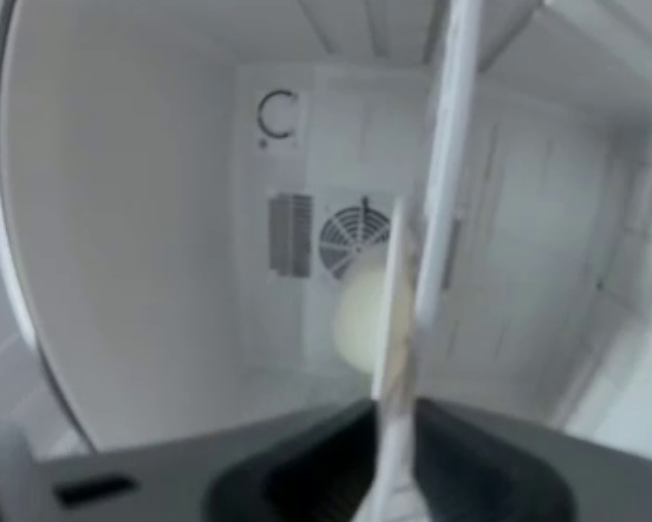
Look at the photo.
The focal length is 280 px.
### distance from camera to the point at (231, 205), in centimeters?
About 28.7 cm.

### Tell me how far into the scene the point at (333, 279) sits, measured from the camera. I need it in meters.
About 0.286 m.

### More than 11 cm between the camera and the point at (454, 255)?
Yes.

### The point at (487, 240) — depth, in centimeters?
About 23.7 cm.

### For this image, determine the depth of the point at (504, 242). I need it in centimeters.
About 23.3 cm.

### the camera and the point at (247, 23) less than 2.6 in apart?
No.

